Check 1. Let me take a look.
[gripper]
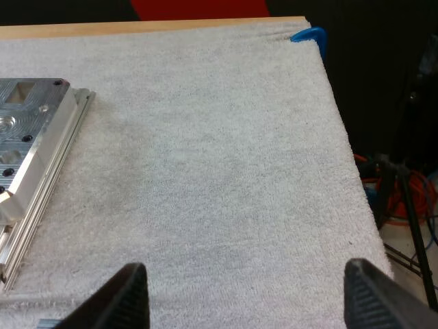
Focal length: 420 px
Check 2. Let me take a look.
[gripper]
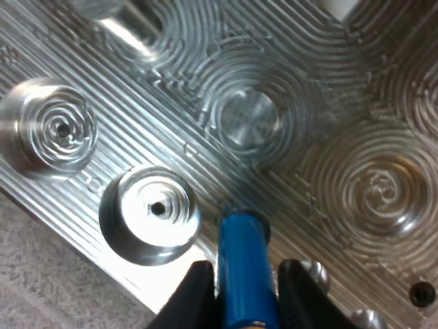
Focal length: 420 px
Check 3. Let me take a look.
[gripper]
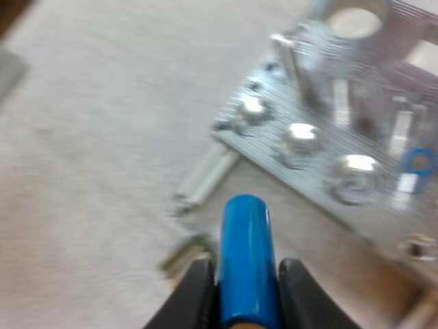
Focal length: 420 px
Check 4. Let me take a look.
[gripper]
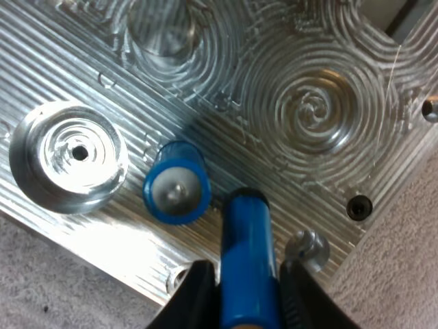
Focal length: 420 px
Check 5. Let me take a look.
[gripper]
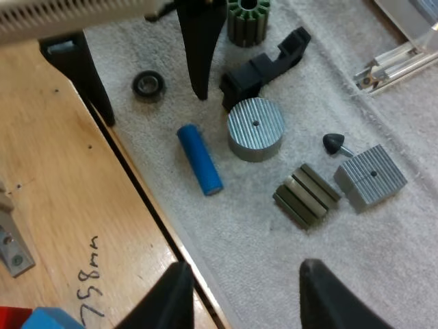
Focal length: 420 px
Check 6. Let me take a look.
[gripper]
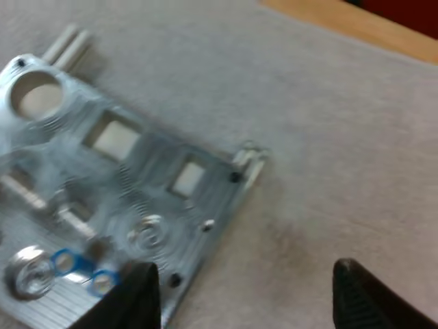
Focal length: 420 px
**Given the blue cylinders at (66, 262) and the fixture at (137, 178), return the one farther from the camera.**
fixture

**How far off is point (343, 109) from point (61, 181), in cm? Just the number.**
28.2

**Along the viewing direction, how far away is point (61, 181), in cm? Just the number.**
34.0

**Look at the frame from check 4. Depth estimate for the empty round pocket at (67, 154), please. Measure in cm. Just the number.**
15.0

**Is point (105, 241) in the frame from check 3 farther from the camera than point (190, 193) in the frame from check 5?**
yep

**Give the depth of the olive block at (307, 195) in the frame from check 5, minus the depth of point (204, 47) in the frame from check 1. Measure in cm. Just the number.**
-30.3

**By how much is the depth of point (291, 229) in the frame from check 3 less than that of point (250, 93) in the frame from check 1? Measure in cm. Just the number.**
18.2

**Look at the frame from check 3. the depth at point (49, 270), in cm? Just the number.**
42.8

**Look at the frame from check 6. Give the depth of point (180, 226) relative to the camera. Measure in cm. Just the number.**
33.5

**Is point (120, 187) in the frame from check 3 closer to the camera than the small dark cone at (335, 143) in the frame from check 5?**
nope

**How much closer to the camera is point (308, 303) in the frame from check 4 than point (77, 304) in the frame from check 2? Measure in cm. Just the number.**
14.8

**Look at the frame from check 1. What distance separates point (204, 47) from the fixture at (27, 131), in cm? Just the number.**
31.1

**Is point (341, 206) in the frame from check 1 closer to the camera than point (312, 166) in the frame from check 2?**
nope

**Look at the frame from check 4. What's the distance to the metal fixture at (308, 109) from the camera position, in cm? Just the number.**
15.5

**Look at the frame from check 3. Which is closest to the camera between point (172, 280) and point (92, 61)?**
point (172, 280)

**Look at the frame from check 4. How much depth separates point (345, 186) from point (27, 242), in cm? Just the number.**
4.5

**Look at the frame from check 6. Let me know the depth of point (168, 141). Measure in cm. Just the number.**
35.4

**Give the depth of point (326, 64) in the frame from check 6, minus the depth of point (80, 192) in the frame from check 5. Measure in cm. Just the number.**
8.6

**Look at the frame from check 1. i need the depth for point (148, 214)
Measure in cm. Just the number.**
41.4

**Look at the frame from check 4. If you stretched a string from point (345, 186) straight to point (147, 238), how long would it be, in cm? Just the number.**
7.9

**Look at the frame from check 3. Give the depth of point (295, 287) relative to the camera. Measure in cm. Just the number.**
8.9

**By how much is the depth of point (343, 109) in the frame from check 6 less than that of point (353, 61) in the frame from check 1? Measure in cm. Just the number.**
63.4

